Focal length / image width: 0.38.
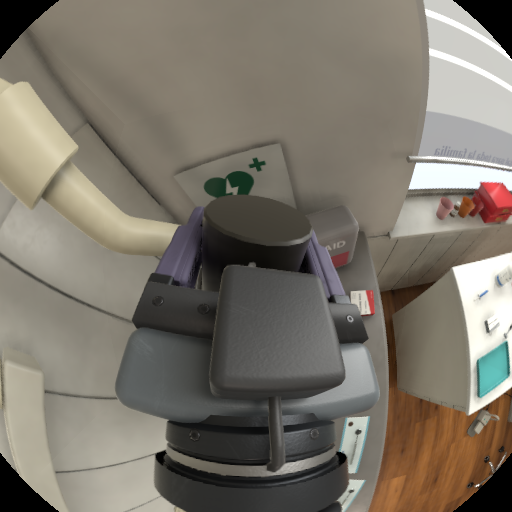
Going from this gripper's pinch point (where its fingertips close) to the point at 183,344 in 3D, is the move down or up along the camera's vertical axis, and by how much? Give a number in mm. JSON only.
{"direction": "down", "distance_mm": 50}

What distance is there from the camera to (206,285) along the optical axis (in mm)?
124

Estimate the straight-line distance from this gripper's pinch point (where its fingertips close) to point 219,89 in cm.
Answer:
32.0

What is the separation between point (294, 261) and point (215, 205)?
0.189 feet

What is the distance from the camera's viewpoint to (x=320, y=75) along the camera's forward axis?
0.757 ft

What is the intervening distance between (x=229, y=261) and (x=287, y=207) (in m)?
0.06

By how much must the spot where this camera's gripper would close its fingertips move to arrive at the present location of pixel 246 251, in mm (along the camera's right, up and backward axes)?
(-1, -20, 64)

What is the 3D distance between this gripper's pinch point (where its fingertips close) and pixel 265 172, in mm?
335

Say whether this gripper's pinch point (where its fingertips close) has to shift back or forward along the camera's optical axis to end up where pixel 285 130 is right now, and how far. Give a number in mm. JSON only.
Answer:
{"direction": "forward", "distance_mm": 191}

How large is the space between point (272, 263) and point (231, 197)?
6.0 centimetres

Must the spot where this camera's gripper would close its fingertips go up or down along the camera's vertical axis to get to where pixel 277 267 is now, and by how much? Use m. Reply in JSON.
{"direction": "down", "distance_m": 0.028}

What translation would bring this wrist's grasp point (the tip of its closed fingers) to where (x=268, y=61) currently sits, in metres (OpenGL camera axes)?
(0.025, 0.317, -0.061)

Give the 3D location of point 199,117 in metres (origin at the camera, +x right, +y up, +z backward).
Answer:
(-0.117, 0.287, -0.321)

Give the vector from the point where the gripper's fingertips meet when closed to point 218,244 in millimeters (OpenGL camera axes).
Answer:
(-16, -16, 59)

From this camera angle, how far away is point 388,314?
1098 mm

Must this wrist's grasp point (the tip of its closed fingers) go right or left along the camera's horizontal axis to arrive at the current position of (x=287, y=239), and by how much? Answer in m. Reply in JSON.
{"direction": "right", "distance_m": 0.019}

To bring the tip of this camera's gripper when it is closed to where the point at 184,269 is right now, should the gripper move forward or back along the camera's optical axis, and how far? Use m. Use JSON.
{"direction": "back", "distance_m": 0.064}

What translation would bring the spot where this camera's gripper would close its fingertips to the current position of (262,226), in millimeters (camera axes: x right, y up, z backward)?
(7, -7, 55)

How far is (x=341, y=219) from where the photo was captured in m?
0.43

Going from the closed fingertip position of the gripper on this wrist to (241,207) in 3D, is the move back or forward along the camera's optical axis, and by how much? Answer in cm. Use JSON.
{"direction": "back", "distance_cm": 3.9}
